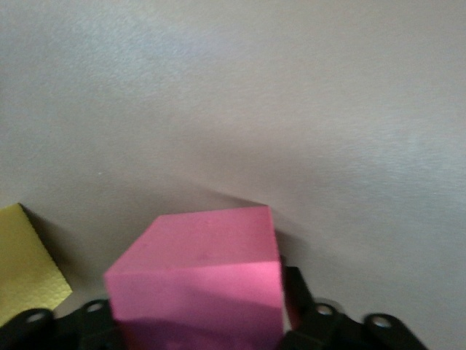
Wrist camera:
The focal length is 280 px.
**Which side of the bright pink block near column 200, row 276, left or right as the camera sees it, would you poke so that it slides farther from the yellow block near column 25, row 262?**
Left

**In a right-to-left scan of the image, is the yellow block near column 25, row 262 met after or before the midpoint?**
After

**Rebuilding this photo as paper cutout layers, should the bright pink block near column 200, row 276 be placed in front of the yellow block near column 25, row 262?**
Yes

